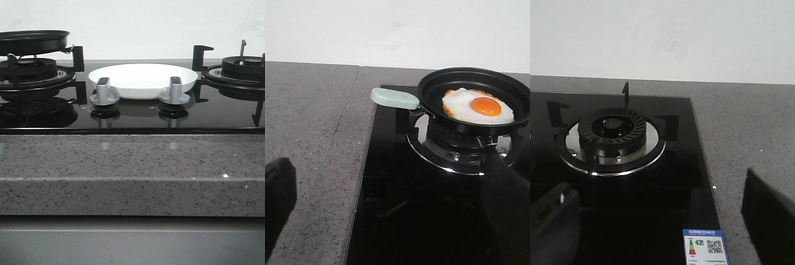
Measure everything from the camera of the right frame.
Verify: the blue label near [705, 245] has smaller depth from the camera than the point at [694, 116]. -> Yes.
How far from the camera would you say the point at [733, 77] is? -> Roughly 70.0 centimeters.
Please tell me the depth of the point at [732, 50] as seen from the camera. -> Roughly 66.1 centimeters.
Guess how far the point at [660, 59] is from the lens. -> Roughly 66.8 centimeters.
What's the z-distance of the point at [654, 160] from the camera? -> Roughly 41.8 centimeters.
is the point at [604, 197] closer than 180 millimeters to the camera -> No.
